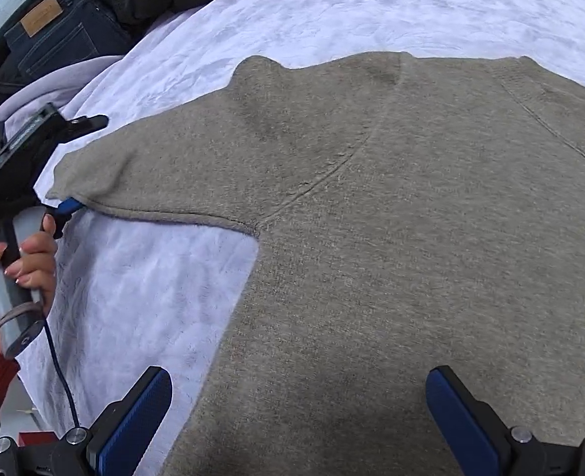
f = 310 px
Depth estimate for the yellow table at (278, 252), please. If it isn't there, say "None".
None
How far is the beige sweater at (431, 266) from where the picture was taken? If it isn't there, say "None".
That's 5.9 inches.
Which is farther from the spot the photo was taken from, pixel (476, 222) or pixel (176, 304)?
Farther: pixel (176, 304)
Point to a bed. If it isn't there, say "None".
(145, 301)
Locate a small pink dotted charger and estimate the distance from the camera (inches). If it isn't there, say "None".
None
